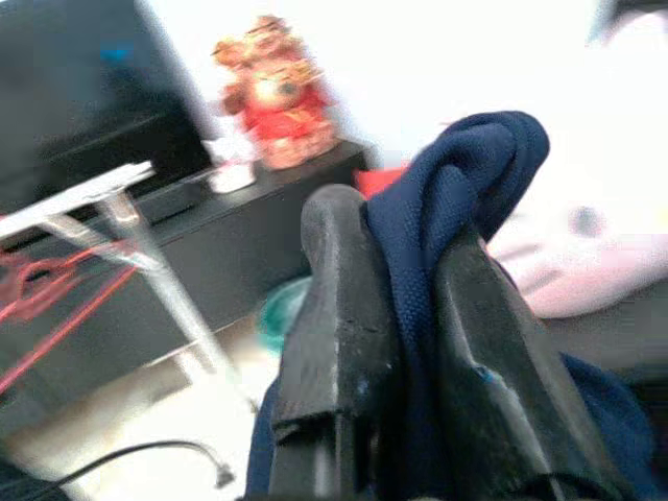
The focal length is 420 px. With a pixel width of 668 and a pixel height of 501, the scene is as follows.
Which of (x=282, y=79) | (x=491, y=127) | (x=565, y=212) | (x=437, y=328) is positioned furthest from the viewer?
(x=282, y=79)

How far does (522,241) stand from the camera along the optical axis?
48.8 centimetres

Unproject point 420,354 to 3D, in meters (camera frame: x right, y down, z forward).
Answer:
(0.012, 0.015, 0.060)

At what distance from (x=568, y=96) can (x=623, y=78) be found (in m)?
0.08

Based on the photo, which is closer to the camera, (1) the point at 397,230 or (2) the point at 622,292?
(1) the point at 397,230

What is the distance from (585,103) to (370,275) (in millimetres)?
542

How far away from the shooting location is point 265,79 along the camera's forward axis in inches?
44.23

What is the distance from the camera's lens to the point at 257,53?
3.542ft

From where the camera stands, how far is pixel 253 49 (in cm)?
108.3

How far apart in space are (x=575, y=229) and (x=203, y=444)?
0.99 metres

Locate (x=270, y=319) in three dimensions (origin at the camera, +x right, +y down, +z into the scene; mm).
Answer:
(-164, 183, 1076)

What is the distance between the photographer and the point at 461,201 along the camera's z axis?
0.07 m

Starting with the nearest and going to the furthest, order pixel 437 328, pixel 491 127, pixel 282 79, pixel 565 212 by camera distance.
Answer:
pixel 437 328 < pixel 491 127 < pixel 565 212 < pixel 282 79

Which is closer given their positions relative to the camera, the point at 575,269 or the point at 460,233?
the point at 460,233

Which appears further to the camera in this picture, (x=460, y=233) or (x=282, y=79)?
(x=282, y=79)

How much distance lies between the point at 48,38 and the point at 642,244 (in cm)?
117.3

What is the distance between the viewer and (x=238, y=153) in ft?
4.22

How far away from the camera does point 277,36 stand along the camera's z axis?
3.734 feet

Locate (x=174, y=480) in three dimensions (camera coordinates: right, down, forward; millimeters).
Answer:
(-381, 551, 998)

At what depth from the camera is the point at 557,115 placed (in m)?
0.49

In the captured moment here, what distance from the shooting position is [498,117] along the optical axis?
9.1 centimetres

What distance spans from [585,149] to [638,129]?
0.228 feet

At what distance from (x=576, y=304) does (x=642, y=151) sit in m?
0.19
